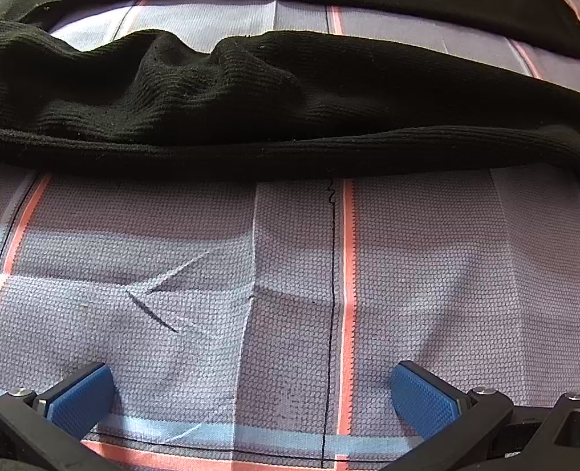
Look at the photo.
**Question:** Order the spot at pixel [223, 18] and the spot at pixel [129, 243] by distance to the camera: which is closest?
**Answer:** spot at pixel [129, 243]

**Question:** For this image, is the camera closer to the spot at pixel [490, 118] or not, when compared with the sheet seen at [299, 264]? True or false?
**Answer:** False.

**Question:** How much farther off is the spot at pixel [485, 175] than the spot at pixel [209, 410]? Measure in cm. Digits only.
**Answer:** 7.4

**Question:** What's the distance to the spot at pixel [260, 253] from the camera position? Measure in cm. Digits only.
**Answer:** 17.3

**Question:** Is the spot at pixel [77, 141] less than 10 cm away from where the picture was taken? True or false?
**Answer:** False.

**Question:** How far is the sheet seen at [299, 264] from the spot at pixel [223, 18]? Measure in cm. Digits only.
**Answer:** 20.1

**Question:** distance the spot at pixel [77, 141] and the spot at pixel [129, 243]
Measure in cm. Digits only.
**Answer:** 5.5

